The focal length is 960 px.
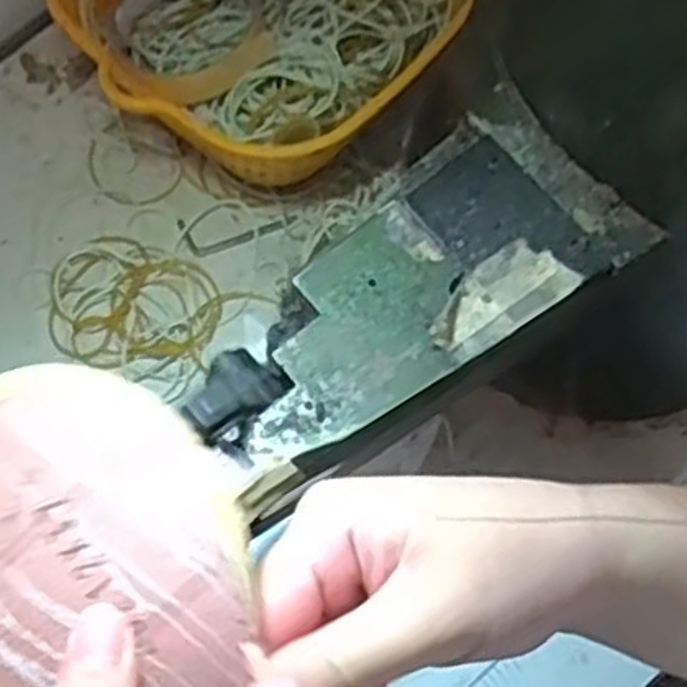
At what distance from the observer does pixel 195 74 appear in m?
0.536

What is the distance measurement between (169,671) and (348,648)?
50 millimetres

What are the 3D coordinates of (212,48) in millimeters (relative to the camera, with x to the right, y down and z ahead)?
(-72, -153, 550)

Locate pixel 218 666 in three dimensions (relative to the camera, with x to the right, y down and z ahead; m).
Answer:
(-0.035, 0.089, 0.253)

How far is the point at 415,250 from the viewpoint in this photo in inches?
14.95

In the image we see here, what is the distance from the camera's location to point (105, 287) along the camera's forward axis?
55.3 cm

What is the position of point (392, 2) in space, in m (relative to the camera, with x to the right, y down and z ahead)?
(0.024, -0.180, 0.575)

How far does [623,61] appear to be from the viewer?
35.6 cm

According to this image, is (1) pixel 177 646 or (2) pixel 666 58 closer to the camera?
(1) pixel 177 646

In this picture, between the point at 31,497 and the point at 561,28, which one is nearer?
the point at 31,497

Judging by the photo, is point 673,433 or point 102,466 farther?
point 673,433

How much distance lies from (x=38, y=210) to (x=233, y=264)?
0.118 metres

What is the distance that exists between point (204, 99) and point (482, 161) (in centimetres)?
20.2

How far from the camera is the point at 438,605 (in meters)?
0.259

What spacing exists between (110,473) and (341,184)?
0.350 metres

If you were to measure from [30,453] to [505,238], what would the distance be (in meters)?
0.197

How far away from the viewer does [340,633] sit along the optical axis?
0.840 feet

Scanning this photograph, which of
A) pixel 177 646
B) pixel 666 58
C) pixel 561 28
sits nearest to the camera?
pixel 177 646

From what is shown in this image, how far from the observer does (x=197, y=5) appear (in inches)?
22.39

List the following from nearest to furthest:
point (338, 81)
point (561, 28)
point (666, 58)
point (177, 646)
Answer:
point (177, 646) → point (666, 58) → point (561, 28) → point (338, 81)

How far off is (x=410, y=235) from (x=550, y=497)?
0.434 ft

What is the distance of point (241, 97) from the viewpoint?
1.780ft

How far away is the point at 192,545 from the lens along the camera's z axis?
10.31 inches
